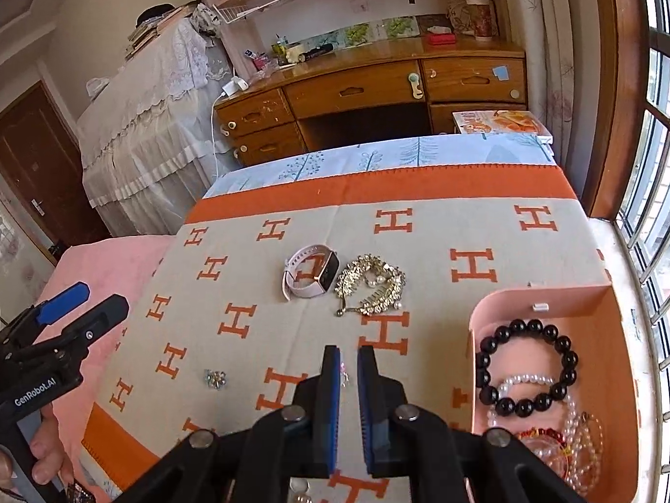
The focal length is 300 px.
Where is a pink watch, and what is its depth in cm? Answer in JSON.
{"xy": [317, 284], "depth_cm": 30.5}
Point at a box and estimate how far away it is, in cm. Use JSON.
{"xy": [504, 121], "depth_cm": 63.1}
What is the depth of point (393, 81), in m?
0.811
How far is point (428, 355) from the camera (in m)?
0.242
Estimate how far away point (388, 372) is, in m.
0.243
